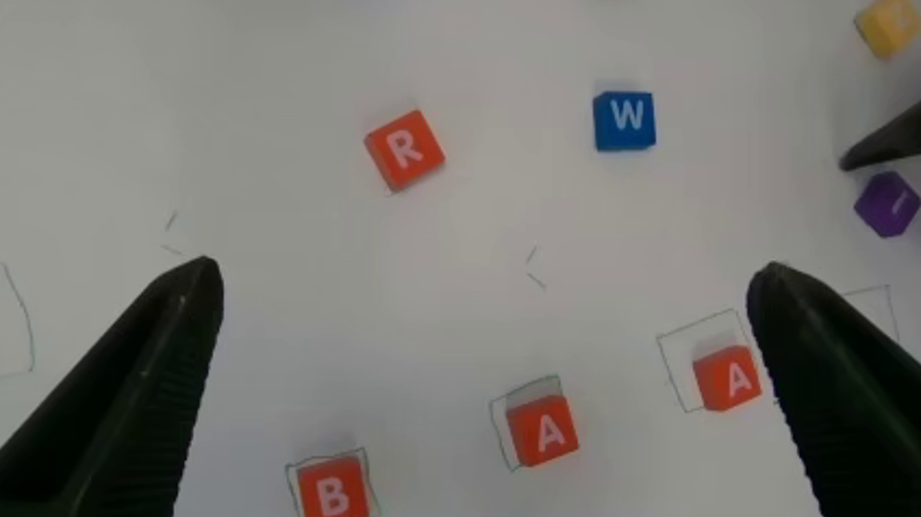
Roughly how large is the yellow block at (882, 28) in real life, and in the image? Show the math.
Actual span ≈ 3.7 cm
Opposite edges: (865, 40), (916, 7)
Span in the image = √((916 - 865)² + (40 - 7)²) = 61 px
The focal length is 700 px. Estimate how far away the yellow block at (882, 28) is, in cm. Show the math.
Depth = focal length × actual span / span in the image = 700 × 3.7 / 61 = 42.5 cm
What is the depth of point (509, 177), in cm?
37.9
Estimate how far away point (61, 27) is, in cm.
32.2
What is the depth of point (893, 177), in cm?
43.6
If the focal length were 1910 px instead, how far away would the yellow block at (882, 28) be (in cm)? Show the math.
Depth = focal length × actual span / span in the image = 1910 × 3.7 / 61 = 115.9 cm
